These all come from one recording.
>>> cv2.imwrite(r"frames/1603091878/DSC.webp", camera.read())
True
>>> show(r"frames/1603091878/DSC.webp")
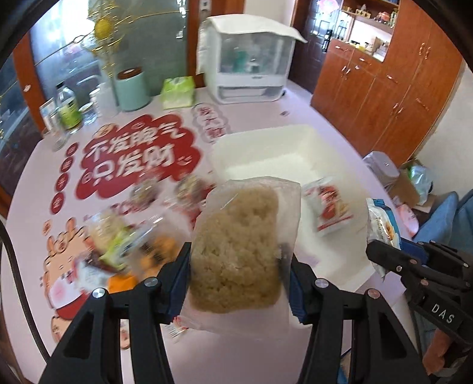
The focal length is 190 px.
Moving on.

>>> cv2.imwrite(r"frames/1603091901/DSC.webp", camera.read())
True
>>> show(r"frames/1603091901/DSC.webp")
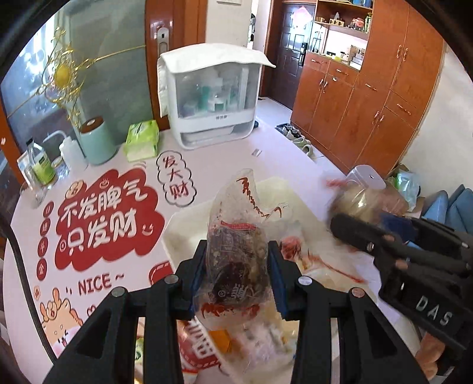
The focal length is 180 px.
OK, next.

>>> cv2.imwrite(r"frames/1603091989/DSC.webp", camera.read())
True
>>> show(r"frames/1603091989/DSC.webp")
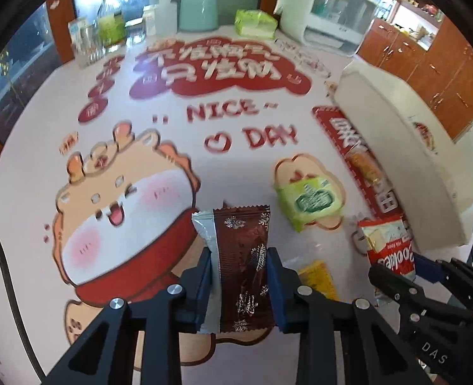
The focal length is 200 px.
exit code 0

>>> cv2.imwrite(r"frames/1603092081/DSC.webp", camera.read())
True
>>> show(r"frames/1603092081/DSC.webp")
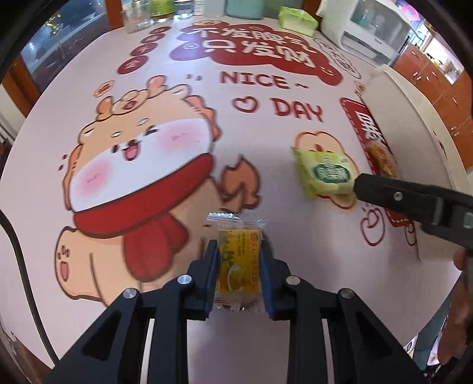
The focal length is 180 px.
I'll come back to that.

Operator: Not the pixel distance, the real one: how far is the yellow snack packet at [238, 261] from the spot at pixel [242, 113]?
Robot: approx. 14.2 centimetres
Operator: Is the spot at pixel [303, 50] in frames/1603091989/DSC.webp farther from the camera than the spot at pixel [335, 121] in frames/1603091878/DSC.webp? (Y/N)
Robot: N
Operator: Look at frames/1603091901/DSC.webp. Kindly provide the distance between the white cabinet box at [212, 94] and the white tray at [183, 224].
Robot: approx. 34.2 centimetres
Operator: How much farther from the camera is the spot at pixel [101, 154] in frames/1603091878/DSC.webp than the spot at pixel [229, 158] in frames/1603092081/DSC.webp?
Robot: 22.7 centimetres
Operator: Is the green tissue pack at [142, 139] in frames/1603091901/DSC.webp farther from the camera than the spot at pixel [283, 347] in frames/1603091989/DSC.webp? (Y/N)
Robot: Y
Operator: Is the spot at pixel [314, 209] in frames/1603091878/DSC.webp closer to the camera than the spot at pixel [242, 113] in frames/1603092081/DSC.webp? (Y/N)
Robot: N
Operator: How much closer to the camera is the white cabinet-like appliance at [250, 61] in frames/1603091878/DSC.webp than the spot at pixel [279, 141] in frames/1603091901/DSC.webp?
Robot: 12.2 centimetres
